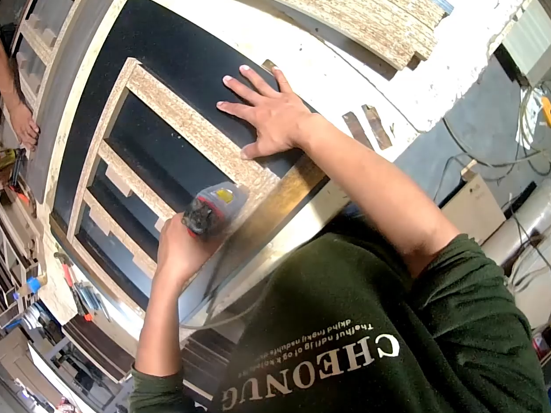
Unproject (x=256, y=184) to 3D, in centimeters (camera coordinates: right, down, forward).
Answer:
(-3.0, -3.5, 42.7)

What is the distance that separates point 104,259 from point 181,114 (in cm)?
48.5

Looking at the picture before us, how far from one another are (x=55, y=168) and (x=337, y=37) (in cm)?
81.8

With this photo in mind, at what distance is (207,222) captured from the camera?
29.7cm

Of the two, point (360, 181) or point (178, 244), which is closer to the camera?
point (360, 181)

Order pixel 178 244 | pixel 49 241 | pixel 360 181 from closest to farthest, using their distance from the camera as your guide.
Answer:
pixel 360 181, pixel 178 244, pixel 49 241

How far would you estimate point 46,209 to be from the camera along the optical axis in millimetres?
694

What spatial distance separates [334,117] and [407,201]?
0.682 feet

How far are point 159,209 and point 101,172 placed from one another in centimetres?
19.8

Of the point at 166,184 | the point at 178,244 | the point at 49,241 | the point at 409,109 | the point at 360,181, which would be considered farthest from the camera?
the point at 49,241

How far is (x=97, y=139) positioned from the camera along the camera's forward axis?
483 mm

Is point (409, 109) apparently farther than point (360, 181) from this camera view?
Yes

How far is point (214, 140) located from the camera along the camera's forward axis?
0.419 meters

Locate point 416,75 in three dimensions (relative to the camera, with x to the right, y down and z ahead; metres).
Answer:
(0.218, -0.199, 0.337)

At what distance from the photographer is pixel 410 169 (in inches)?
46.46

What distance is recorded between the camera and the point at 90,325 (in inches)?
31.32

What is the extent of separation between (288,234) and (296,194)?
9.0 cm

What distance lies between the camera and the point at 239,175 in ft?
1.411

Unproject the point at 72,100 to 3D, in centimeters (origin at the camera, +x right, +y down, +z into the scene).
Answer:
(-52.3, -28.1, 51.8)

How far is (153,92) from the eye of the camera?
416 millimetres

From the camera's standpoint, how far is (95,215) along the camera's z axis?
562 millimetres

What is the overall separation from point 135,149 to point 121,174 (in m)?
0.061

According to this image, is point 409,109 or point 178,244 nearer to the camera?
point 178,244
